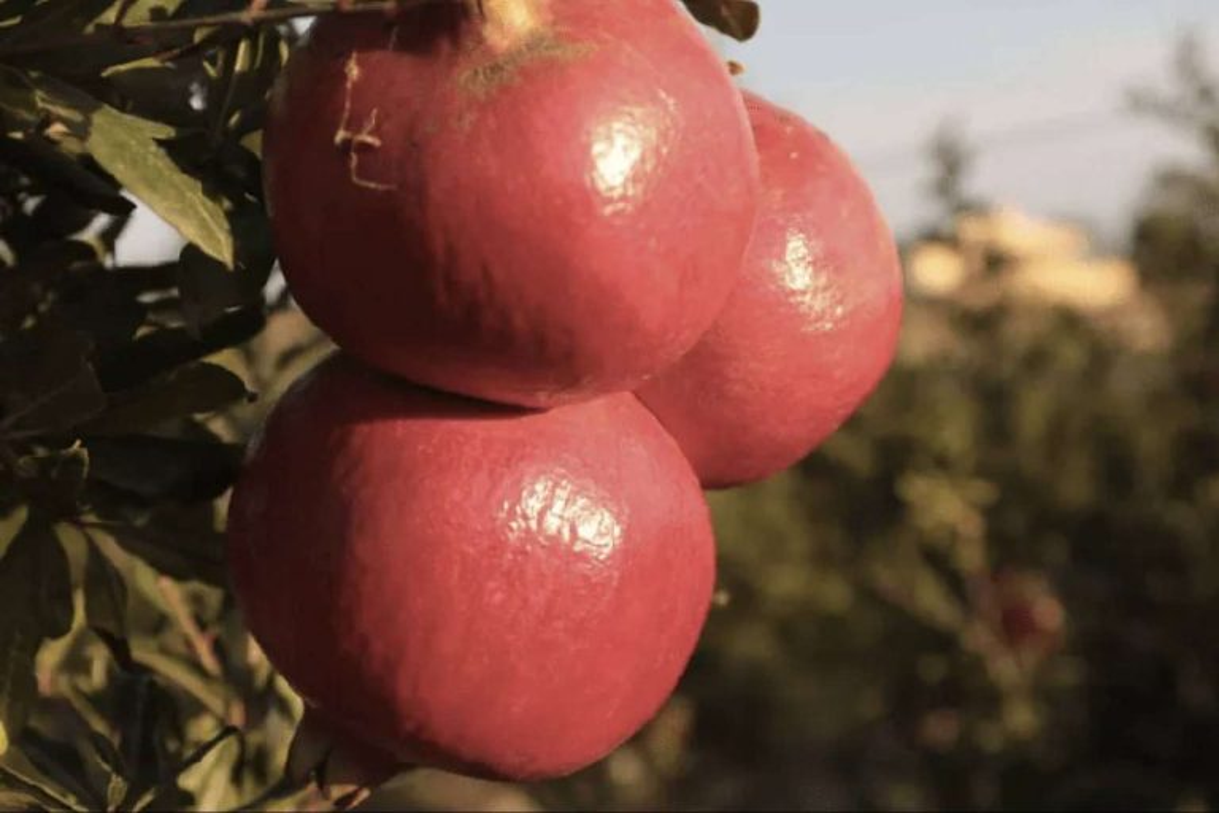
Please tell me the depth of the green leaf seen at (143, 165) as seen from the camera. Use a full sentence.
Looking through the camera, the green leaf seen at (143, 165) is about 56.5 cm away.
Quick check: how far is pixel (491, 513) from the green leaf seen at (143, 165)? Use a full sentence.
As the crow flies, pixel (491, 513) to the green leaf seen at (143, 165) is 9.8 cm.
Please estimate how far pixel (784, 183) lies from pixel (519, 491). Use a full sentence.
The 3D distance between pixel (784, 183) and pixel (519, 491) comes to 10.4 cm.
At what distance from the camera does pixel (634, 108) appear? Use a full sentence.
The range from the camera to pixel (634, 108) is 55.3 cm.
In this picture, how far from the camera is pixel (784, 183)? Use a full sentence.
Seen from the camera, pixel (784, 183) lies at a depth of 62.8 cm.
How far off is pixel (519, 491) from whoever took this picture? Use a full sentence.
Measured from the camera, pixel (519, 491) is 57.2 cm away.
